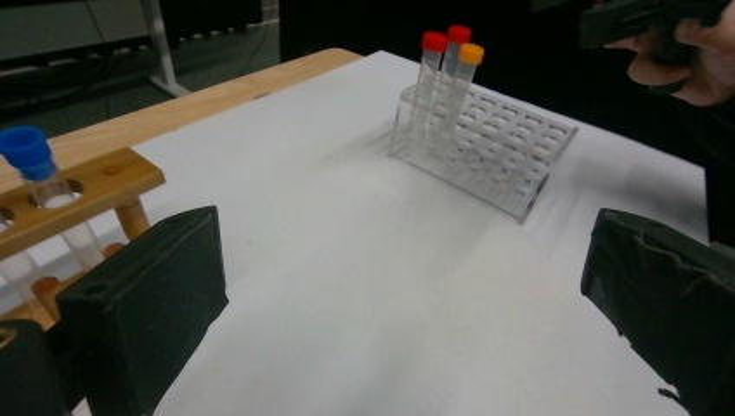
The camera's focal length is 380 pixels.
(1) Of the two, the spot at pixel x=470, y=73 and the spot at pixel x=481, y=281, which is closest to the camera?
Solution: the spot at pixel x=481, y=281
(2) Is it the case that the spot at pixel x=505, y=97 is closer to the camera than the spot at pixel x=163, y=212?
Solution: nope
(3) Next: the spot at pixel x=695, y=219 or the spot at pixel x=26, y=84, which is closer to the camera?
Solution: the spot at pixel x=695, y=219
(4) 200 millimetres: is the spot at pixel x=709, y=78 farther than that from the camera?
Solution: yep
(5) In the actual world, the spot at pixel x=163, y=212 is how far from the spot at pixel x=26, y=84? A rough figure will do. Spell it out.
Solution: one thousand eight hundred fifty-nine millimetres
